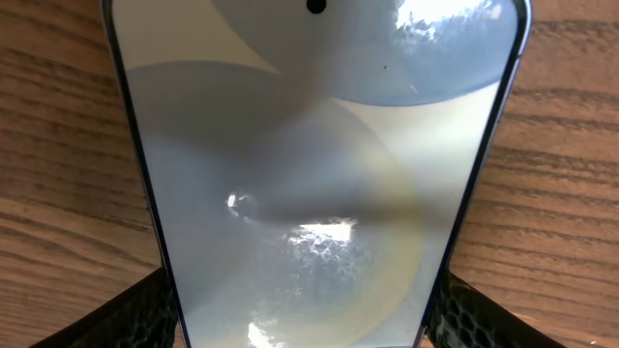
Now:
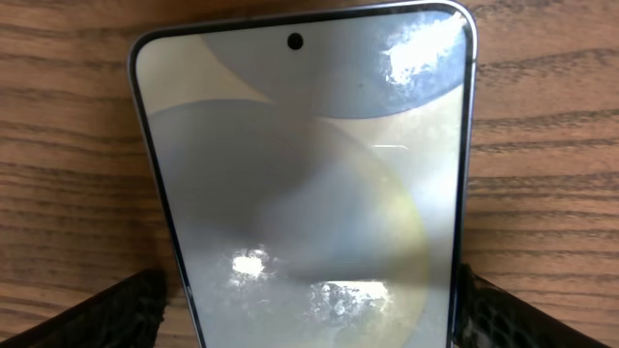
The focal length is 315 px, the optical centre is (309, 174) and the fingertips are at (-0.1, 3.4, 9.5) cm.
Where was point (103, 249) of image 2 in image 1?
[105, 170]
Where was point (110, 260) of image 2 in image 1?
[114, 184]
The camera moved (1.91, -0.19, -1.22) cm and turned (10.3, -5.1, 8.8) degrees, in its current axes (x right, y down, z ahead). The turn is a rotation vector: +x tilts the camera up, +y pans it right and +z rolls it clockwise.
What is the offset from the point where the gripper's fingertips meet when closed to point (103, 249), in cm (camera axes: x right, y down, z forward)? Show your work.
Same point in image 1: (105, 170)
Lens distortion: small
Without the rotation = (105, 170) rotated by (-10.3, 5.1, -8.8) degrees = (145, 254)
Shift in x = 145 - 103 = 42 px
Pixels from centre = 145 - 309 = -164 px
Depth = (focal length * move right - pixels from centre * move ahead) / shift = (315 * 1.91 - (-164) * (-1.22)) / 42 = (601.65 - 200.08) / 42 = 401.57 / 42 = 9.6 cm
Right of the camera = (x - centre x) * depth / focal length = (103 - 309) * 9.6 / 315 = -6.3 cm
Down from the camera = (y - centre y) * depth / focal length = (249 - 174) * 9.6 / 315 = 2.3 cm
Offset = (right, down, depth) - fingertips = (-6.3, 2.3, 9.6) - (-0.1, 3.4, 9.5) = (-6.2, -1.1, 0.1) cm
Between the fingers? no
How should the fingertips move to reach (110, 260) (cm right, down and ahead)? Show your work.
Same point in image 1: (114, 184)
Lens distortion: small
Without the rotation = (114, 184) rotated by (-10.3, 5.1, -8.8) degrees = (154, 267)
Shift in x = 154 - 110 = 44 px
Pixels from centre = 154 - 309 = -155 px
Depth = (focal length * move right - pixels from centre * move ahead) / shift = (315 * 1.91 - (-155) * (-1.22)) / 44 = (601.65 - 189.1) / 44 = 412.55 / 44 = 9.4 cm
Right of the camera = (x - centre x) * depth / focal length = (110 - 309) * 9.4 / 315 = -5.9 cm
Down from the camera = (y - centre y) * depth / focal length = (260 - 174) * 9.4 / 315 = 2.6 cm
Offset = (right, down, depth) - fingertips = (-5.9, 2.6, 9.4) - (-0.1, 3.4, 9.5) = (-5.8, -0.8, -0.1) cm
Between the fingers? no
